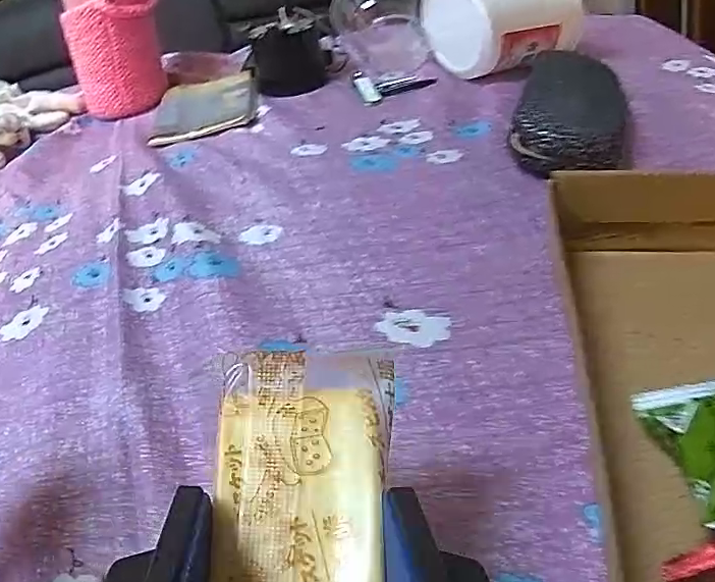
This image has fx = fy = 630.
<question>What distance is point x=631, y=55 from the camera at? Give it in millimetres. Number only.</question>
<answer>477</answer>
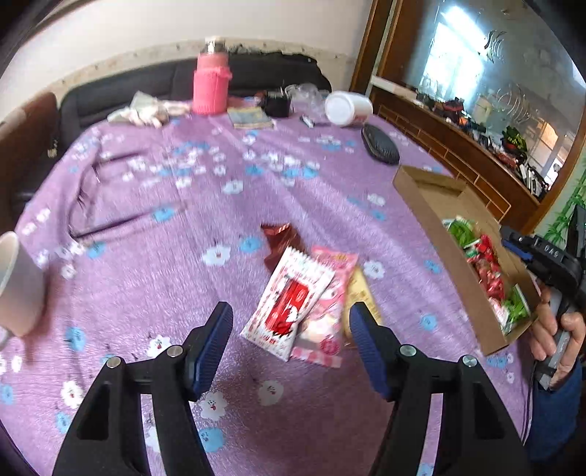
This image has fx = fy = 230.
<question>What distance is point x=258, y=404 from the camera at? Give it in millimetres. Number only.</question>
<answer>120</answer>
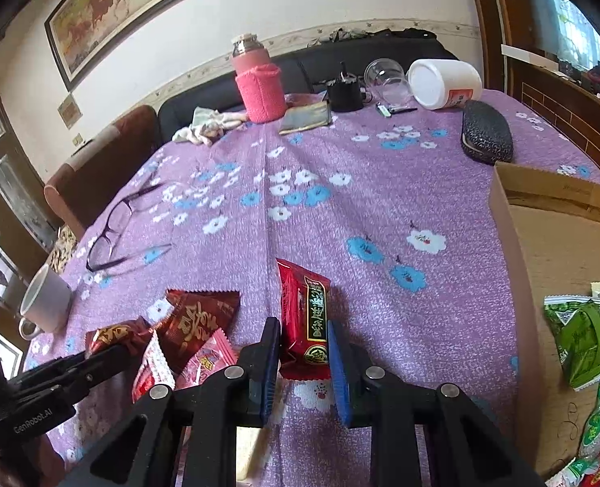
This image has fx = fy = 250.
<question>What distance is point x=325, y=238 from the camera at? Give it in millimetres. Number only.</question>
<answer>180</answer>
